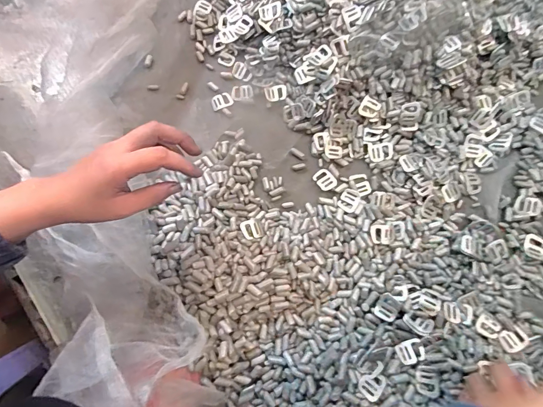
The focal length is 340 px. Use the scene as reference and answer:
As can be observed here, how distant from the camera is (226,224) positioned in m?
0.47

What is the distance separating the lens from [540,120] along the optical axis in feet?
1.65

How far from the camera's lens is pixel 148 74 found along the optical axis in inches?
20.92

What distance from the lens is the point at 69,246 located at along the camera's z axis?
414 millimetres

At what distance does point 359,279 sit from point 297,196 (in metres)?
0.14

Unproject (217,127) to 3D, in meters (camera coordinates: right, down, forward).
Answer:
(-0.084, -0.119, 0.519)

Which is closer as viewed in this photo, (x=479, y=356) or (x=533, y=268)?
(x=479, y=356)

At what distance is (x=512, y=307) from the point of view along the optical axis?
0.45m

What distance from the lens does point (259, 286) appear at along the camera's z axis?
430 millimetres

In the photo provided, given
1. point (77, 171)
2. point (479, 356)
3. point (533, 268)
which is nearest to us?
point (77, 171)

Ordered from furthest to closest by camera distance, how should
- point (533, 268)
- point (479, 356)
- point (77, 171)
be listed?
point (533, 268) → point (479, 356) → point (77, 171)

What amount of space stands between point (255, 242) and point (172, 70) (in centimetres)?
31.2

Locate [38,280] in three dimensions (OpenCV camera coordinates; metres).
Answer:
(-0.331, 0.108, 0.480)

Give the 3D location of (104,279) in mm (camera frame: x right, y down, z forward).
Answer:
(-197, 89, 400)

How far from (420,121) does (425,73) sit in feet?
0.22

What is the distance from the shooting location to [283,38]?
50.3 cm

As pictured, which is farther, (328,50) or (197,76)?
(197,76)

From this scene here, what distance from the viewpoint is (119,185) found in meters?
0.29

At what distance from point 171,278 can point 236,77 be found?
1.056 ft

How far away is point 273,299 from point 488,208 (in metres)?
0.33

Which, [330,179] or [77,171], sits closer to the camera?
[77,171]

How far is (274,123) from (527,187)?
1.234 ft

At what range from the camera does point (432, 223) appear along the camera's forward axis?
48.6 centimetres
